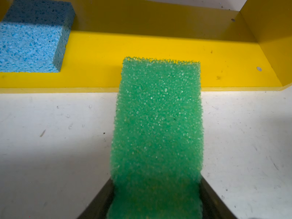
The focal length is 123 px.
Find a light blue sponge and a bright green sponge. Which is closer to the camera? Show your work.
Light blue sponge: at (24, 42), depth ≈ 15.5 cm
Bright green sponge: at (157, 123), depth ≈ 8.9 cm
Compare the depths: 8.9 < 15.5
Closer to the camera: bright green sponge
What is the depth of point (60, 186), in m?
0.125
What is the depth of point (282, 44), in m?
0.210
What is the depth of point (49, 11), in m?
0.182
